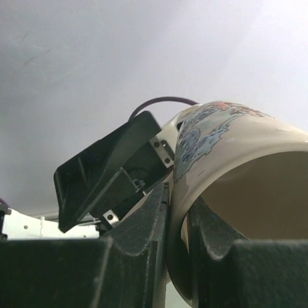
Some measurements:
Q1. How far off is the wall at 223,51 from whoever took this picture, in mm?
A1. About 618 mm.

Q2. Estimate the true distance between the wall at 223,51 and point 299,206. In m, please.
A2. Straight line: 0.544 m.

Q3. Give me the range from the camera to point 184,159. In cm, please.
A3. Depth: 13.2 cm.

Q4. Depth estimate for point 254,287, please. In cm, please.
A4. Around 2.9 cm.

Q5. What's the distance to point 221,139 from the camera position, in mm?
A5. 116 mm from the camera.

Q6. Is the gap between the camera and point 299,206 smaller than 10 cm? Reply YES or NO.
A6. NO

